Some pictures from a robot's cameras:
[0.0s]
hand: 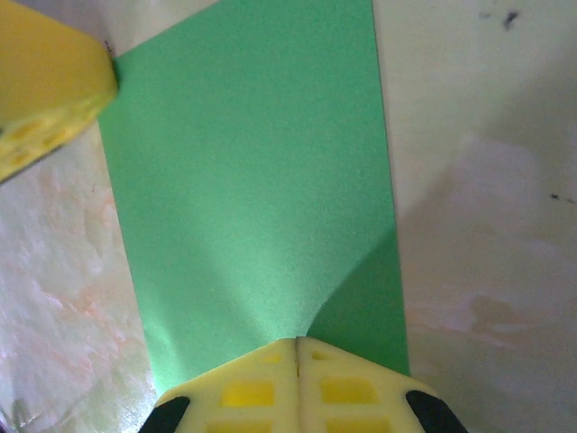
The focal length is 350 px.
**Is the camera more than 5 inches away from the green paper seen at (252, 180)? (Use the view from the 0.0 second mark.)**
No.

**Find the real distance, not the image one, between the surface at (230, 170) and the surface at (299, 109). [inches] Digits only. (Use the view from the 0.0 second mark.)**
1.0

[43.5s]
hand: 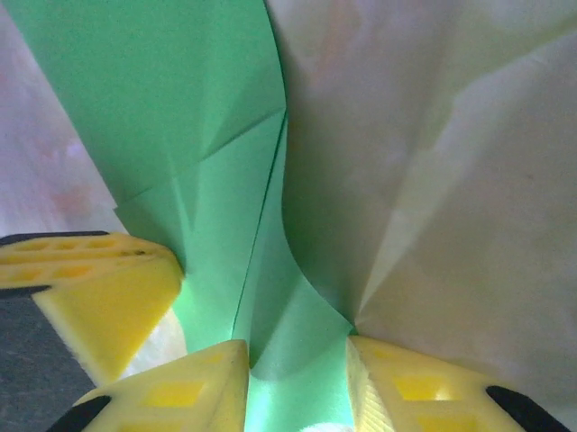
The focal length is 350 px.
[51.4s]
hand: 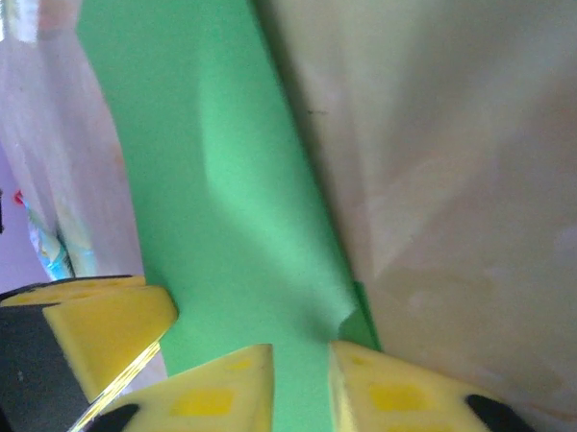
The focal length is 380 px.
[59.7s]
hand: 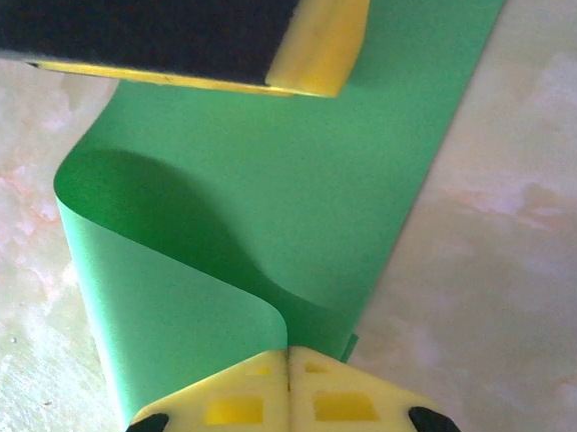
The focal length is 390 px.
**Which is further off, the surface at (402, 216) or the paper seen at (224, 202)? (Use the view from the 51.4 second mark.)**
paper seen at (224, 202)

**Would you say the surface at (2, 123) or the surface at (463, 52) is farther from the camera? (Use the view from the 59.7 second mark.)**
surface at (2, 123)

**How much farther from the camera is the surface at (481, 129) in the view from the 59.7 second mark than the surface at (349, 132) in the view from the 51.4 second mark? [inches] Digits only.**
0.9

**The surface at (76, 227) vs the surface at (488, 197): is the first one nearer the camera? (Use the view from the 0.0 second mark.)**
No.

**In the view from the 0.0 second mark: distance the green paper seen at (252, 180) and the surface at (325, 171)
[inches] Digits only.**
0.8

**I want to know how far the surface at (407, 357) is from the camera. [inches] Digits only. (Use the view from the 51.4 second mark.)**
3.0

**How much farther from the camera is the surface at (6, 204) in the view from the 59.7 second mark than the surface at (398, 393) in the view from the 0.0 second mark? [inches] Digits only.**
3.0

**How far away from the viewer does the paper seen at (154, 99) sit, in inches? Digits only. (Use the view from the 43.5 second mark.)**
4.0

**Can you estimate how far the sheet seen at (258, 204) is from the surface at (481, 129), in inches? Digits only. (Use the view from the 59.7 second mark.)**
2.3

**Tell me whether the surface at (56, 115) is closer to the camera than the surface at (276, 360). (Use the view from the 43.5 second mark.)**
No.

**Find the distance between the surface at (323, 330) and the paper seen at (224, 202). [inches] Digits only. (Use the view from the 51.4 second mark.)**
1.7

